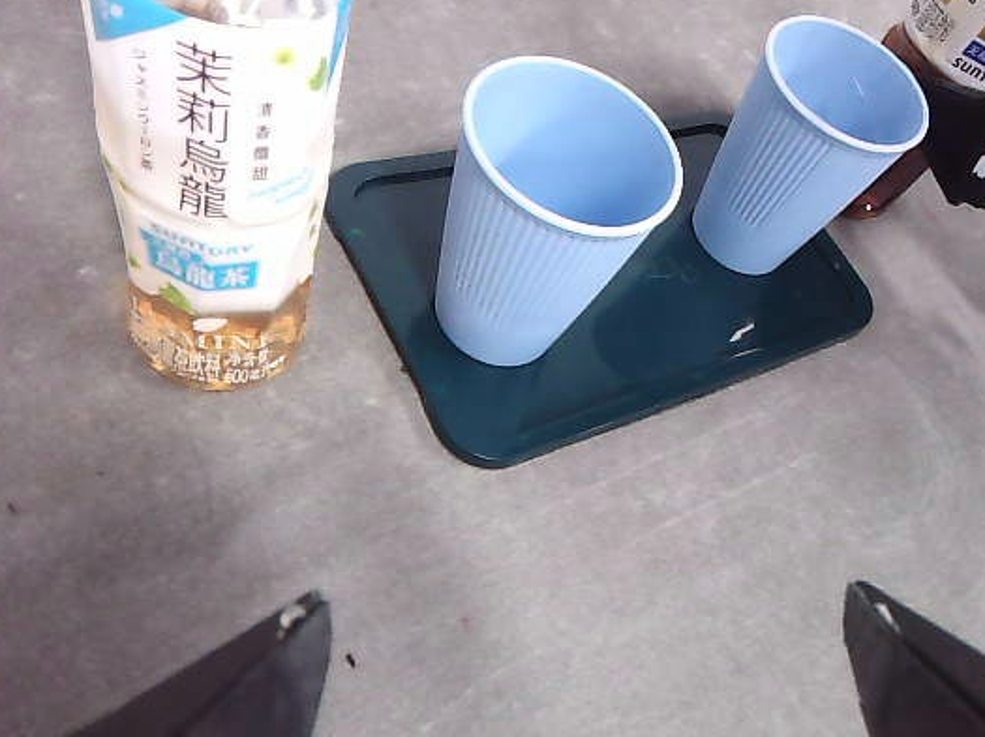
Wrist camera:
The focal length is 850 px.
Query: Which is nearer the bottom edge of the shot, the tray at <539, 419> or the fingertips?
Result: The fingertips
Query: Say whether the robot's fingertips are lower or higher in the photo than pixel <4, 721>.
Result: Higher
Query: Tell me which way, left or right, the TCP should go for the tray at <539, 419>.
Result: Left
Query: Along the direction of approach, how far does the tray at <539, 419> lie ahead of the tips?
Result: 243 millimeters
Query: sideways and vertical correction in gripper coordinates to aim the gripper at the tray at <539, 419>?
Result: Left 23 millimeters / down 64 millimeters
